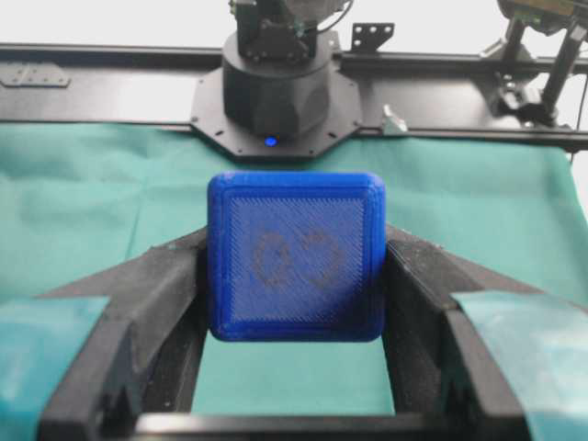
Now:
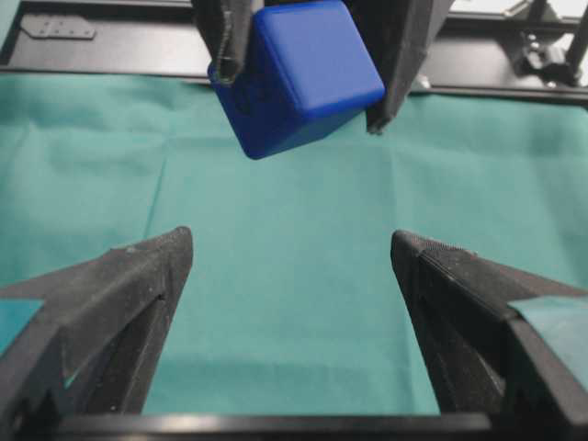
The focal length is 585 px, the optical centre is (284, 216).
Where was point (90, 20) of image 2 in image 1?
[64, 67]
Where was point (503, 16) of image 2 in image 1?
[479, 57]
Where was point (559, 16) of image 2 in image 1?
[534, 55]
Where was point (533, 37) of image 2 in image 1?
[508, 77]
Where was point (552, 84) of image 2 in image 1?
[529, 124]
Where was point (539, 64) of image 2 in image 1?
[516, 105]
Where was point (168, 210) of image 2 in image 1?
hidden
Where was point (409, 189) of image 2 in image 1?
hidden
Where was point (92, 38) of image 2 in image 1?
[66, 85]
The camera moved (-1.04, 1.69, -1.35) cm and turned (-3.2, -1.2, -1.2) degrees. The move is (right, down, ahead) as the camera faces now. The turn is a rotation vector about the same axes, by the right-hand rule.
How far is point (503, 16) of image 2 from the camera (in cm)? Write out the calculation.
In image 1: (479, 57)
Lens distortion: small
Without the rotation = (479, 57) rotated by (3.2, 1.2, 1.2) degrees = (500, 24)
Parallax in y = 24 - 16 = 8 px, too small to triangulate
Depth ≈ 78.5 cm
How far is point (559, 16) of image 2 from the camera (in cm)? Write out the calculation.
In image 1: (534, 55)
Lens distortion: small
Without the rotation = (534, 55) rotated by (3.2, 1.2, 1.2) degrees = (557, 23)
Parallax in y = 23 - 16 = 7 px, too small to triangulate
Depth ≈ 78.7 cm
